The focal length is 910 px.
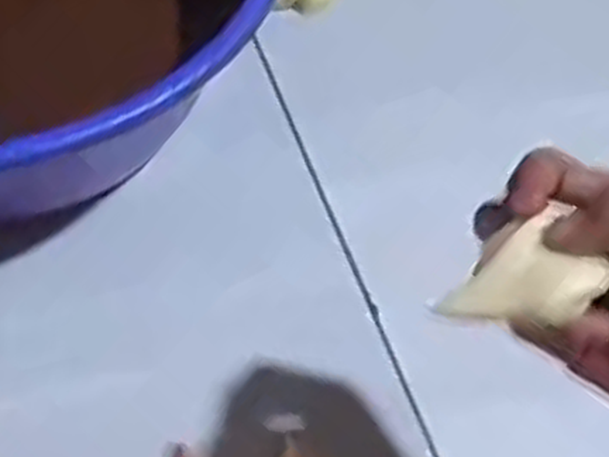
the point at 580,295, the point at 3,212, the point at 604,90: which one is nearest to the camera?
the point at 580,295

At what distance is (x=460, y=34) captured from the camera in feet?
2.531

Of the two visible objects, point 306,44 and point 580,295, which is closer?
point 580,295

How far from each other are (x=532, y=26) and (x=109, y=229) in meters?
0.379

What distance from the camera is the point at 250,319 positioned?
68.3 centimetres

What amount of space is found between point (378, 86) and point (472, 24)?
9.3 cm

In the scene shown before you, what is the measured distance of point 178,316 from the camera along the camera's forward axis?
65.6 cm

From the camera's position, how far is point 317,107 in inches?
31.20

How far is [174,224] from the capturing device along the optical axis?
2.239 ft

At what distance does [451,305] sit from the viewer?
0.351 m

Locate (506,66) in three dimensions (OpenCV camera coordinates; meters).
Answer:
(0.166, -0.134, 0.768)

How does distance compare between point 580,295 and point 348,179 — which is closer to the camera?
point 580,295

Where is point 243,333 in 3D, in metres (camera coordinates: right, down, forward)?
(-0.046, 0.076, 0.675)

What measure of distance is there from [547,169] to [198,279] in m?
0.351

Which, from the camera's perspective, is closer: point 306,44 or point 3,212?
point 3,212

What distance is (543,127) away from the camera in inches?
30.36

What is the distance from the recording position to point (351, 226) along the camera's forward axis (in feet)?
2.584

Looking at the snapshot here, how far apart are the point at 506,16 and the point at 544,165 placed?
411 mm

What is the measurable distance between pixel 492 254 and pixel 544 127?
1.466ft

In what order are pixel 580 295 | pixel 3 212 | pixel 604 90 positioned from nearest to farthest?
pixel 580 295, pixel 3 212, pixel 604 90

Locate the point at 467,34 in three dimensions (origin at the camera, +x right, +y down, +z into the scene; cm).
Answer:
(13.5, -16.2, 77.0)

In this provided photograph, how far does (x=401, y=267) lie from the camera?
77.7 cm

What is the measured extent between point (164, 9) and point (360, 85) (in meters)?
0.183
